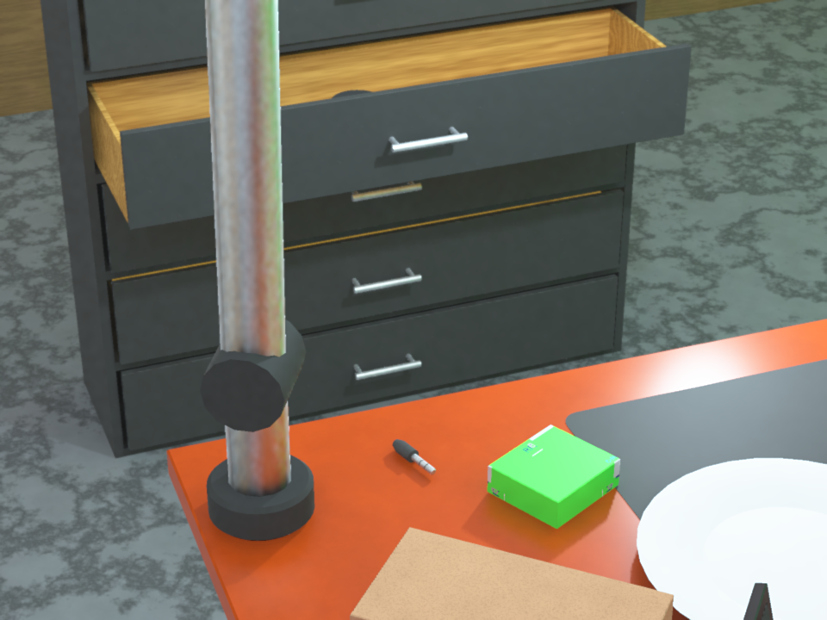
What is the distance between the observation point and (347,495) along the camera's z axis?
1.536 meters

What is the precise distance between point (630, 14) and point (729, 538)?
1.503m

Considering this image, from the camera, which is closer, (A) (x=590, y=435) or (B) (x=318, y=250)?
(A) (x=590, y=435)

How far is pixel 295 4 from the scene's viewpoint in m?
2.566

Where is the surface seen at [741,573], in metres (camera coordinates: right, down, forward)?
(0.268, 0.215, 1.436)

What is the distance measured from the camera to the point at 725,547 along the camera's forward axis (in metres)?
1.466

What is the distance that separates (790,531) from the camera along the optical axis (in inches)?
58.43

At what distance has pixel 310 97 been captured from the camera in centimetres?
272.4

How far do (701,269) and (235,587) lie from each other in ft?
6.886

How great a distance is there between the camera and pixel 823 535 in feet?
4.856

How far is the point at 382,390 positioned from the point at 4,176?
119.8cm

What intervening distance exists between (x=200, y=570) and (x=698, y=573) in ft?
4.274

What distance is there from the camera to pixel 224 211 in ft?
4.414

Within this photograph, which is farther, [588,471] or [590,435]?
[590,435]

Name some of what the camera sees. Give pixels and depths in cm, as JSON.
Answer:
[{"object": "box", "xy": [553, 476], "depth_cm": 151.0}]

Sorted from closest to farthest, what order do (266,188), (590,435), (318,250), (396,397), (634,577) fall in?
(266,188) → (634,577) → (590,435) → (318,250) → (396,397)

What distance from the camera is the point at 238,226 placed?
1346 millimetres

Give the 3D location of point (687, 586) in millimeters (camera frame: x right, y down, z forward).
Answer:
(219, 222, 1410)
